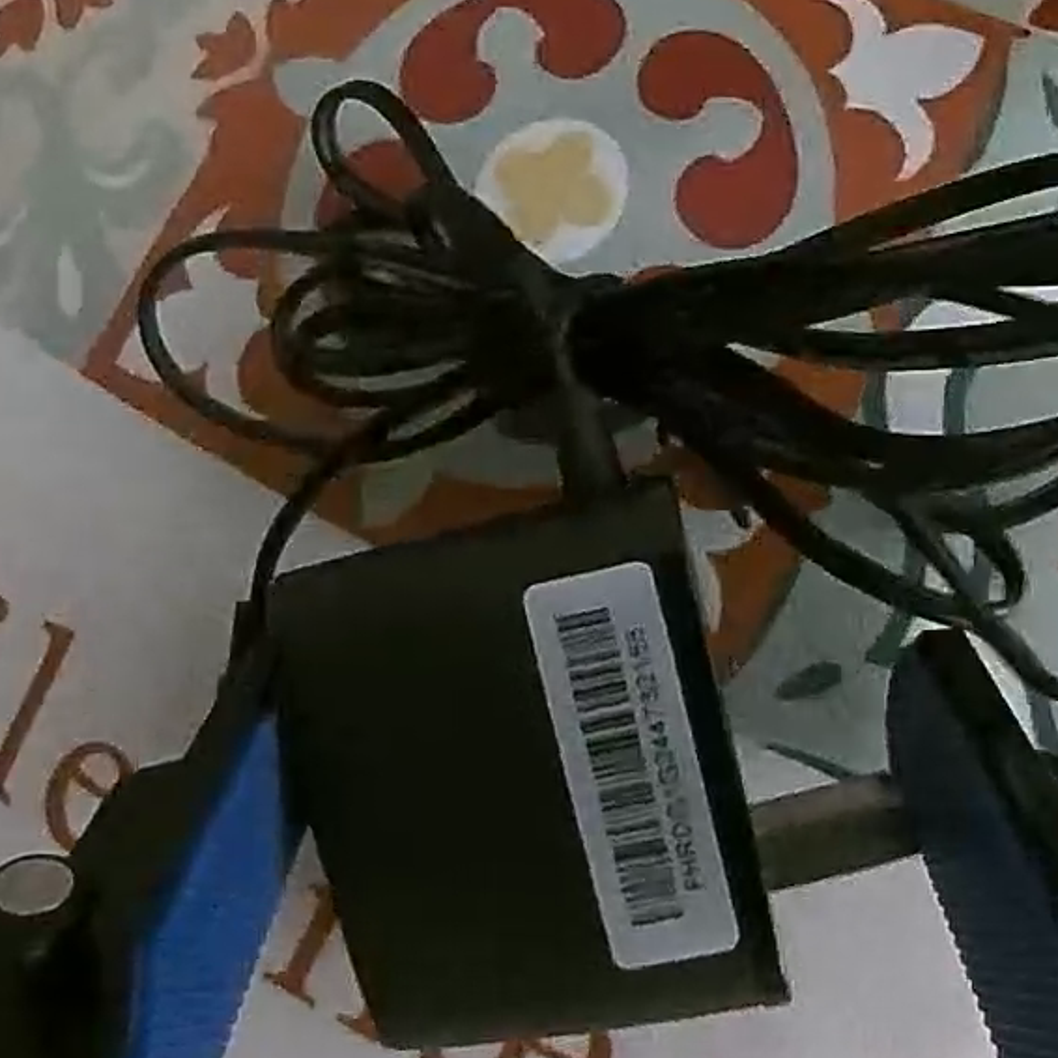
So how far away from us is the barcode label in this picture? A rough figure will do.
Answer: 0.10 metres
